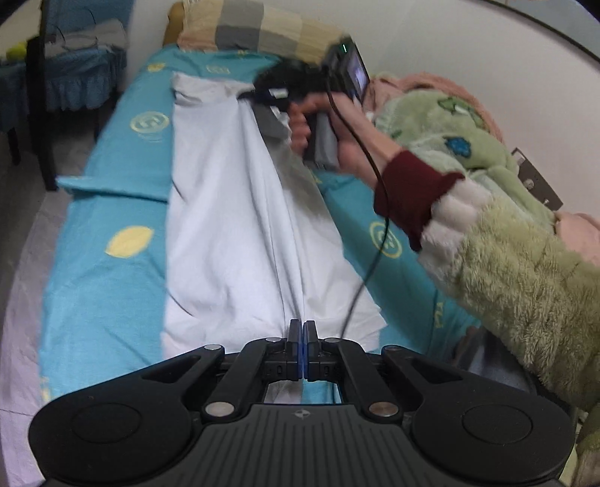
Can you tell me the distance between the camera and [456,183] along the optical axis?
26.4cm

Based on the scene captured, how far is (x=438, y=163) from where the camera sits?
48.5 cm

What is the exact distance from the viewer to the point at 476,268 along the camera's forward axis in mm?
240

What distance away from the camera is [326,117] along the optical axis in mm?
320

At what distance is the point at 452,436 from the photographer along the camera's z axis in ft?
0.149

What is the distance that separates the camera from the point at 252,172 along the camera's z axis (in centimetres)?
36.9

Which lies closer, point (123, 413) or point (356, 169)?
point (123, 413)

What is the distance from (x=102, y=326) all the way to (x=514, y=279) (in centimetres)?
40.5

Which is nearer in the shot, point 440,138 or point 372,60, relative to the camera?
point 440,138

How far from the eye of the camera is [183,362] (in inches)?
3.37

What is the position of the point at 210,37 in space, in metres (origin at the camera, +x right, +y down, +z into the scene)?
(-0.337, -0.825, 0.740)

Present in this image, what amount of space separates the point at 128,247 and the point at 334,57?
1.150 ft

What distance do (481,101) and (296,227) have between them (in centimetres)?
100.1

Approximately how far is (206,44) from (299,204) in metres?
0.853

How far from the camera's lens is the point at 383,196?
31.3 cm

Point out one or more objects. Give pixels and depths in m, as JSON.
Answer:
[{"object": "fuzzy green sleeve", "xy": [525, 284], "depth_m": 0.205}, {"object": "teal bed sheet", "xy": [98, 284], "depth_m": 0.241}, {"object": "white garment", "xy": [240, 224], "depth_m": 0.334}, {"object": "checked pillow", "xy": [262, 29], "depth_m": 0.807}]

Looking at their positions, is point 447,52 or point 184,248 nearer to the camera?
point 184,248

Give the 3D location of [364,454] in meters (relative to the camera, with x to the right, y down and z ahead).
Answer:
(0.012, 0.038, 0.045)
